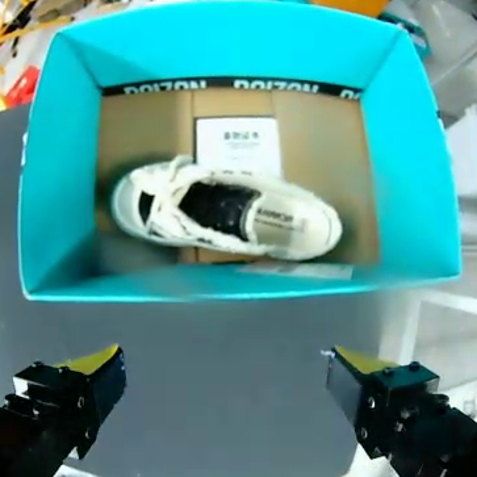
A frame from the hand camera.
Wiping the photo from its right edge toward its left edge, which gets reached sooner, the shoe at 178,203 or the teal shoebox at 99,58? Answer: the shoe
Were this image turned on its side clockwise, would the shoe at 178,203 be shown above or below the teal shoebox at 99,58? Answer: below
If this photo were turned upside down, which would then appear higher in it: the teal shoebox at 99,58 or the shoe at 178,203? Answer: the shoe
